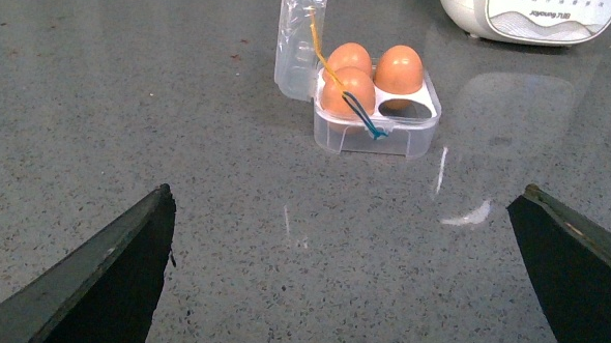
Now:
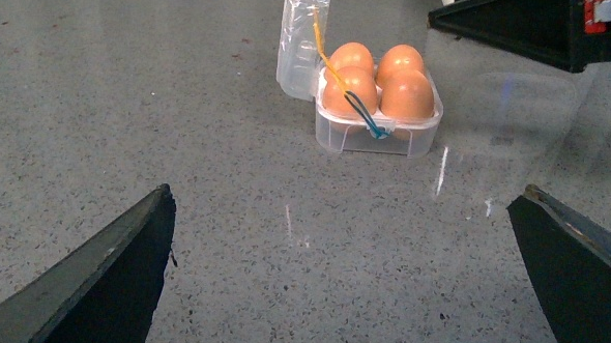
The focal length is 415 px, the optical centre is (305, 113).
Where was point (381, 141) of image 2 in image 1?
[379, 141]
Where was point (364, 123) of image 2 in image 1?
[362, 124]
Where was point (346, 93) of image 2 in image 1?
[344, 94]
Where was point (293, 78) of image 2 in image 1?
[291, 79]
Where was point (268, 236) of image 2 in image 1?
[266, 237]
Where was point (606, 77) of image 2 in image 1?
[604, 77]
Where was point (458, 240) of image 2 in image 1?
[456, 241]
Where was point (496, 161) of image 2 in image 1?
[494, 161]
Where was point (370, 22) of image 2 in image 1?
[368, 22]
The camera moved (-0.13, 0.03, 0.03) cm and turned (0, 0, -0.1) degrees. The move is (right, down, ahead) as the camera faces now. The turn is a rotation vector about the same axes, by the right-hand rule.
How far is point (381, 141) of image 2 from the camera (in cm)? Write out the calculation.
Match in image 1: (379, 141)
Lens distortion: small
Without the rotation = (379, 141) rotated by (0, 0, 0.1) degrees = (379, 141)
Shift in x = 379 - 381 = -2 px, too small to triangulate
Depth by eye: about 32.0 cm
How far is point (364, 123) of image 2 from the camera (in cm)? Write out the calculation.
Match in image 1: (362, 124)
Lens distortion: small
Without the rotation = (362, 124) rotated by (0, 0, 0.1) degrees = (362, 124)
Shift in x = 362 - 364 = -2 px, too small to triangulate
Depth by eye: about 30.7 cm
